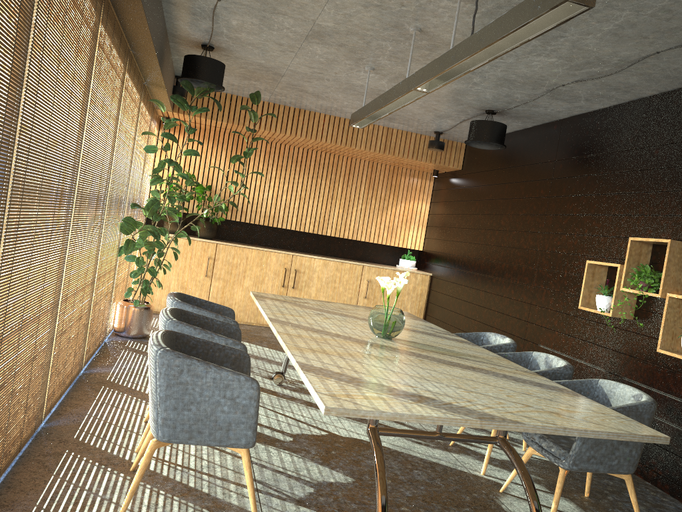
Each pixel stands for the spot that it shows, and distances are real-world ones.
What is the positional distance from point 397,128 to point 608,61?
4582 mm

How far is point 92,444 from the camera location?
4.03 m

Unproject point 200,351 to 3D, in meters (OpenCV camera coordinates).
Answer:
(-0.89, 0.60, 3.73)

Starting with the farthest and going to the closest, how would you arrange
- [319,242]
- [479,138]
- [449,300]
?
[319,242], [449,300], [479,138]

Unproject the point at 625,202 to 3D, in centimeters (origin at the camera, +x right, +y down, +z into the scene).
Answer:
(282, -53, 586)

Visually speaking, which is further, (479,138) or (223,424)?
(479,138)

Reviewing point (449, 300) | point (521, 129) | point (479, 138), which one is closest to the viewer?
point (479, 138)

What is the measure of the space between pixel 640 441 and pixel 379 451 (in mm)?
1315

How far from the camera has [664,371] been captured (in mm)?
5083

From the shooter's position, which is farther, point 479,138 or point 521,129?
point 521,129

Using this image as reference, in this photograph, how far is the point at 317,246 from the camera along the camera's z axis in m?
10.6

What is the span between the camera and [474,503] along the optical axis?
4.08m

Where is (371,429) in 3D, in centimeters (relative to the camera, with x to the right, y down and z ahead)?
(18, 99, 337)

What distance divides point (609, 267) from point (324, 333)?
3.24 meters

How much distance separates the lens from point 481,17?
178 inches

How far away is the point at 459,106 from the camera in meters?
7.35

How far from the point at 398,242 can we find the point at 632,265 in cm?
567

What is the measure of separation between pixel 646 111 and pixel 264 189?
20.7 ft

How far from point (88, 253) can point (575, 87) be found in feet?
15.9

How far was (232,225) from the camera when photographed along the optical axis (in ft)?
33.6

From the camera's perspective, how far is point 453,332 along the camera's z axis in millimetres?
9159

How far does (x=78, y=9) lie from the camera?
346 centimetres

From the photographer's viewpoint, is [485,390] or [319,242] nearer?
[485,390]
